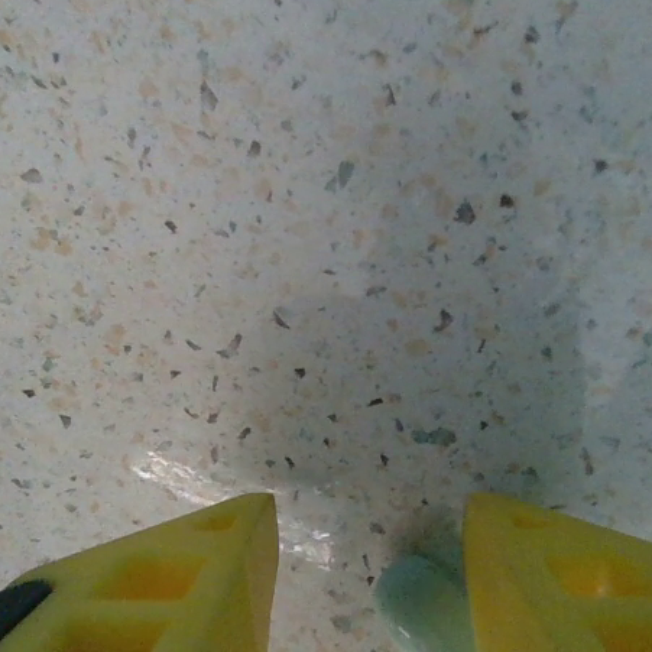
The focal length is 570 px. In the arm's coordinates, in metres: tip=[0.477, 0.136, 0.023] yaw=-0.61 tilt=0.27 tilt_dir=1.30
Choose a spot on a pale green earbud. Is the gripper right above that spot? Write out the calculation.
Pale green earbud: pixel (419, 597)
Spot straight below the gripper: (373, 493)
Gap right in the image ≈ 0.008 m
Gap up in the image ≈ -0.013 m
Image right, in the arm's axes = (cos(yaw), sin(yaw)) = (cos(-0.61), sin(-0.61)) = (0.820, -0.573)
Image up, in the arm's axes = (-sin(yaw), cos(yaw)) = (0.573, 0.820)
Move = gap right · image right + gap up · image up = 0.008 · (0.820, -0.573) + (-0.013) · (0.573, 0.820) = (-0.001, -0.015) m
Target = tip + move = (0.477, 0.136) + (-0.001, -0.015) = (0.476, 0.121) m
Length of the move = √((-0.001)² + (-0.015)²) = 0.015 m
Lined up (within 0.02 m)? 0.015 < 0.02, so yes
